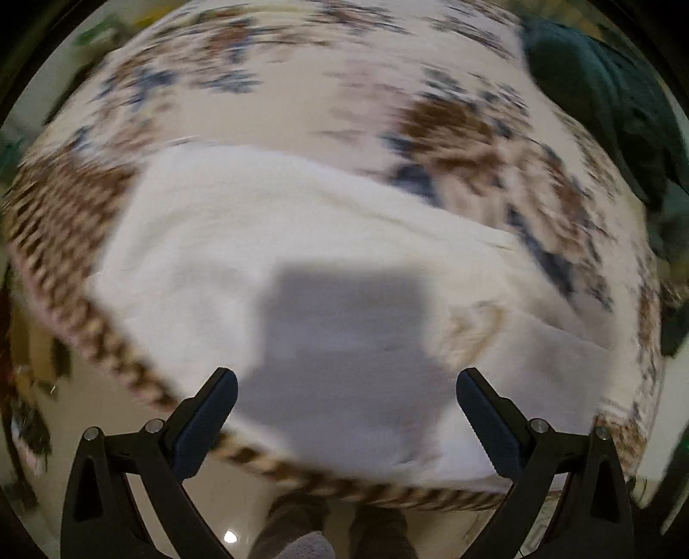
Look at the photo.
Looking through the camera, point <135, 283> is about 15.9 cm away.
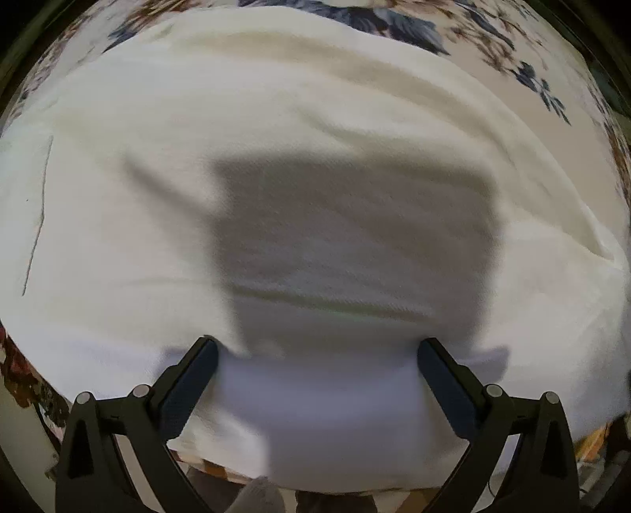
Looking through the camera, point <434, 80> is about 7.4 cm away.
